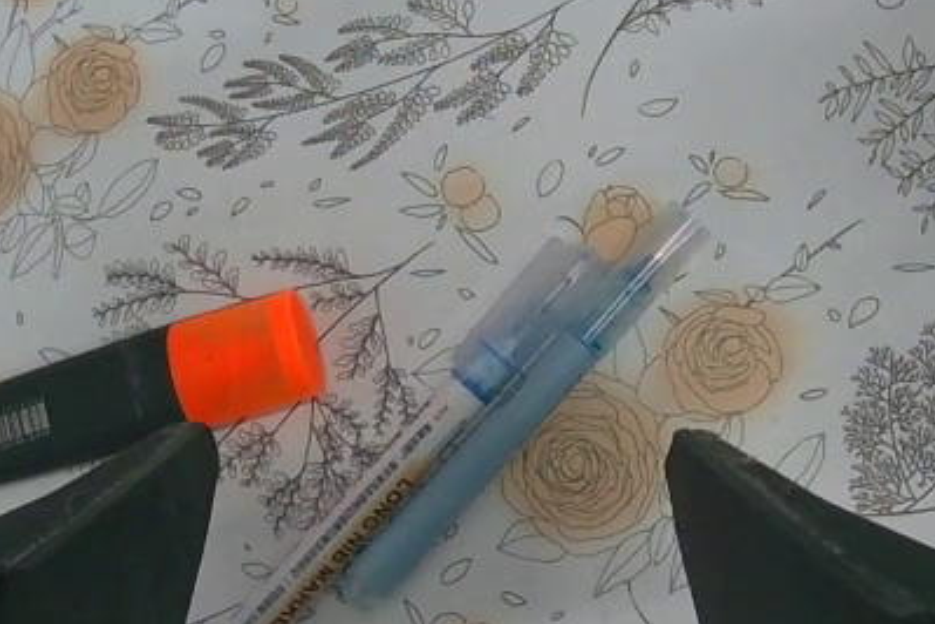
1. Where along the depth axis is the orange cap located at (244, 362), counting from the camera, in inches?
Roughly 8.5 inches.
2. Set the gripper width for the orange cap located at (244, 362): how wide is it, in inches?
Roughly 1.4 inches.
